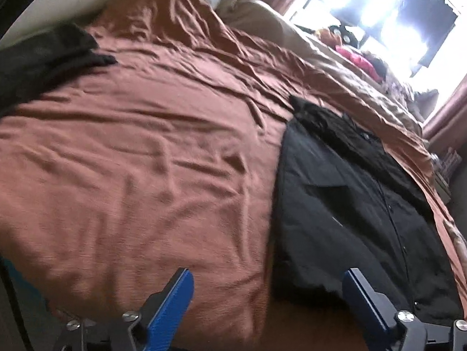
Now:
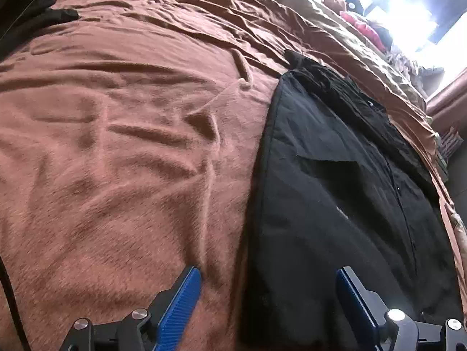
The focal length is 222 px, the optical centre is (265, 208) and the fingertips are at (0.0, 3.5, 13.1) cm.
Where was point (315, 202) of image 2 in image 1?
[316, 213]
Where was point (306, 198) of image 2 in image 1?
[310, 211]
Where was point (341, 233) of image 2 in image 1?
[337, 234]
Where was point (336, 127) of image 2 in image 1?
[333, 160]
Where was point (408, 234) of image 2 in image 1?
[397, 241]
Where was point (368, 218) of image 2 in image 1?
[359, 226]
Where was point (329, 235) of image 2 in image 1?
[328, 234]
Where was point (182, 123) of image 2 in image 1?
[222, 161]
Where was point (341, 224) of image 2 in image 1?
[337, 228]
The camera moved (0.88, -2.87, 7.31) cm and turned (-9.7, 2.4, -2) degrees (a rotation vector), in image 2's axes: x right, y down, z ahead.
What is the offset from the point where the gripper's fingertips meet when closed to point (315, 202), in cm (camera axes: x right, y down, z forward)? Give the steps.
Match in image 1: (316, 213)
Lens distortion: small
Without the rotation = (316, 213) rotated by (9.7, -2.4, 2) degrees = (307, 177)
Disparity in y = 177 - 202 = -25 px
Pixels from centre = 177 - 208 = -31 px
Depth = (focal length * move down - pixels from centre * move ahead) / disparity = (222 * (-2.87) - (-31) * 7.31) / (-25) = (-637.14 - (-226.61)) / (-25) = -410.53 / (-25) = 16.4 cm
Right of the camera = (x - centre x) * depth / focal length = (315 - 265) * 16.4 / 222 = 3.7 cm
Down from the camera = (y - centre y) * depth / focal length = (202 - 208) * 16.4 / 222 = -0.4 cm
From the fingertips = (right, down, depth) - fingertips = (3.7, -0.4, 16.4) - (0.0, 3.5, 13.1) = (3.7, -3.9, 3.3) cm
If I closed now, would that point be between the fingertips? no
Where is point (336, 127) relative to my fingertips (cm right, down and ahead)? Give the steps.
Match in image 1: (333, 160)
Lens distortion: small
Without the rotation = (333, 160) rotated by (9.7, -2.4, 2) degrees = (329, 122)
Disparity in x = 329 - 336 = -7 px, too small to triangulate
Depth ~ 29.2 cm
Right of the camera ~ 10.2 cm
Down from the camera ~ -11.6 cm
From the fingertips = (right, down, depth) - fingertips = (10.2, -11.6, 29.2) - (0.0, 3.5, 13.1) = (10.2, -15.1, 16.1) cm
If I closed now, would that point be between the fingertips? no
